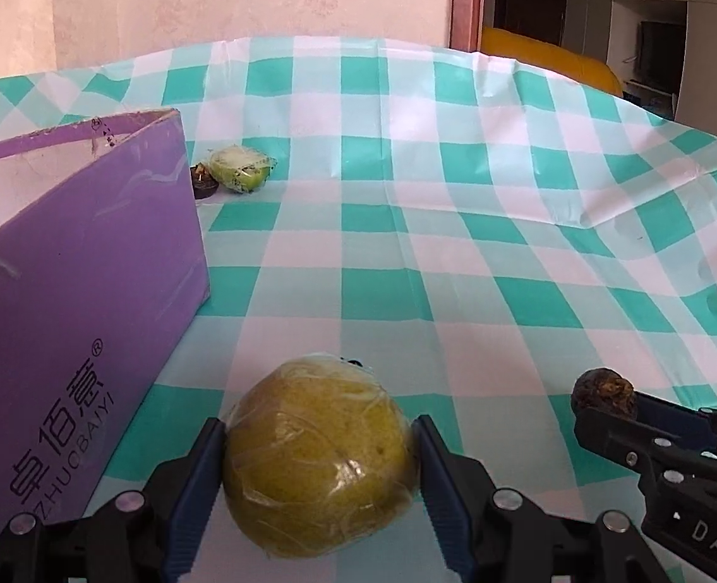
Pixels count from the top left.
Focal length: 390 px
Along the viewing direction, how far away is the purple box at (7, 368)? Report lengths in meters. Approx. 0.076 m.
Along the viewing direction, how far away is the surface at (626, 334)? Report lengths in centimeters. Approx. 23.9 cm.
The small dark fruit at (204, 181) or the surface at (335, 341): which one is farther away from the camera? The small dark fruit at (204, 181).
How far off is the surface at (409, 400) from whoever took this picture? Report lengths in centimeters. Approx. 18.3 cm.
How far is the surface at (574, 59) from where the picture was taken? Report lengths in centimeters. Approx. 116.8 cm.
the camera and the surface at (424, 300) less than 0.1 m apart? No.
